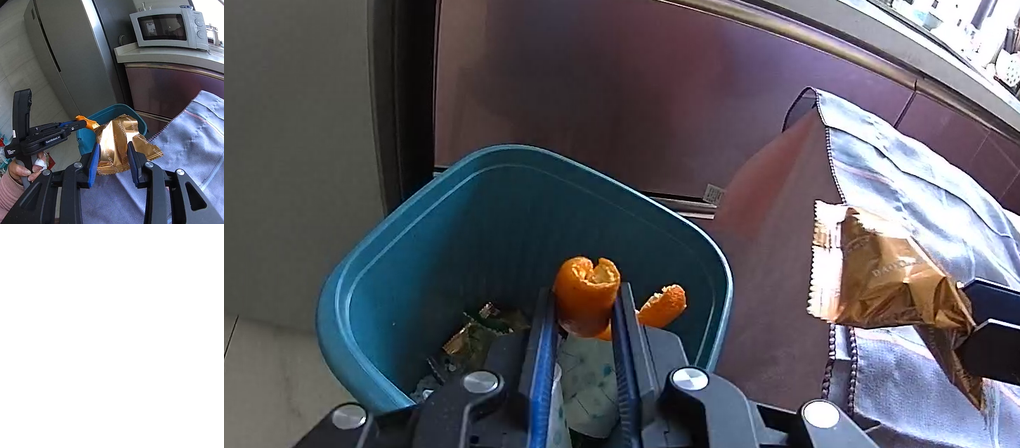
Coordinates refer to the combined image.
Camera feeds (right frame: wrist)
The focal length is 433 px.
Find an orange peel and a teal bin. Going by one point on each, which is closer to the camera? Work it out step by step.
Orange peel: pixel (585, 293), depth ~ 10.9 cm
Teal bin: pixel (436, 239), depth ~ 27.3 cm
Depths: 10.9 < 27.3
Closer to the camera: orange peel
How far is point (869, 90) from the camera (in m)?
0.54
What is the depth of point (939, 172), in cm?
31.4
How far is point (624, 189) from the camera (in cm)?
28.8
